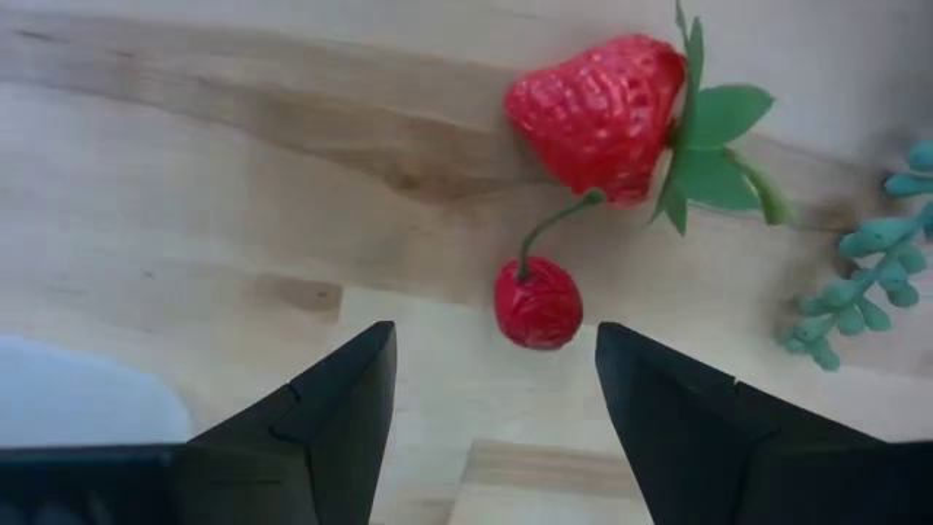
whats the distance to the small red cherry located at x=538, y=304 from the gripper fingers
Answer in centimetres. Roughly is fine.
The Euclidean distance from the gripper fingertips to the small red cherry located at x=538, y=304 is 1 cm.

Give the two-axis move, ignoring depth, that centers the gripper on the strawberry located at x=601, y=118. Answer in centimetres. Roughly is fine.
To face the strawberry located at x=601, y=118 head-on, the hand should translate 1 cm to the right and 5 cm up.

